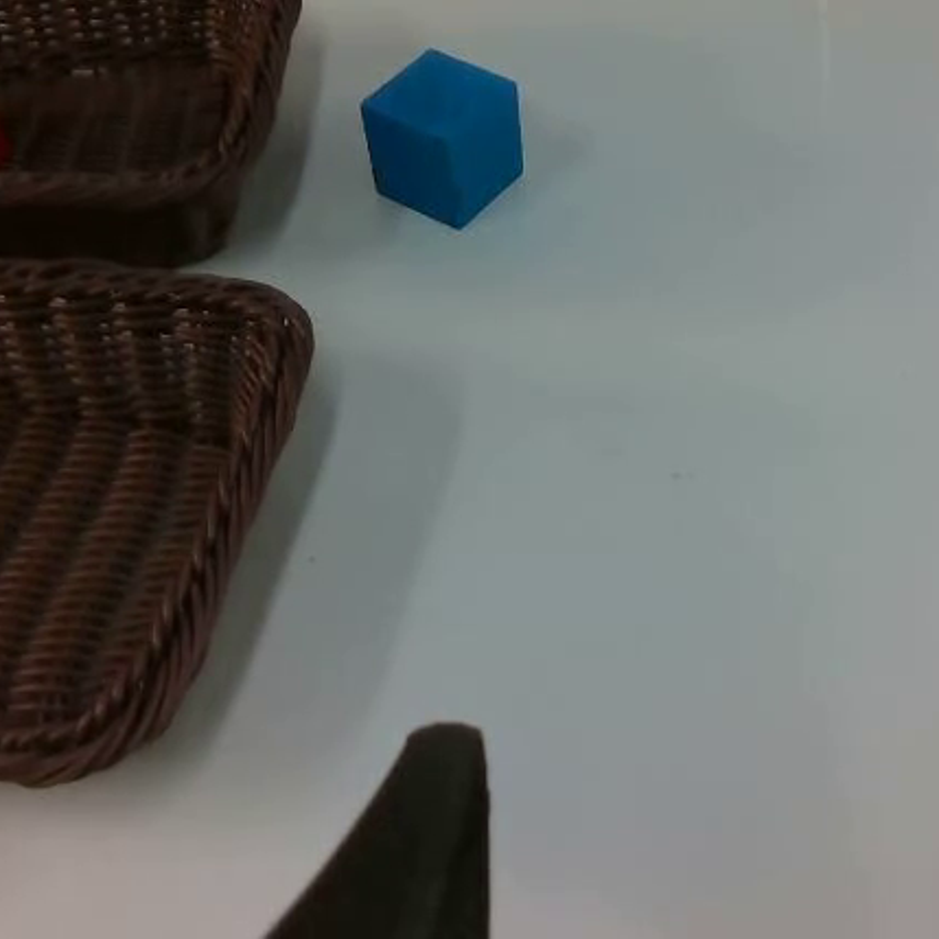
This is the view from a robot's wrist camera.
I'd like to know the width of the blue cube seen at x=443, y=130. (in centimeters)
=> Around 7.8 cm across.
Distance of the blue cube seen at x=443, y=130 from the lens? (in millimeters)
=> I'd say 554 mm.
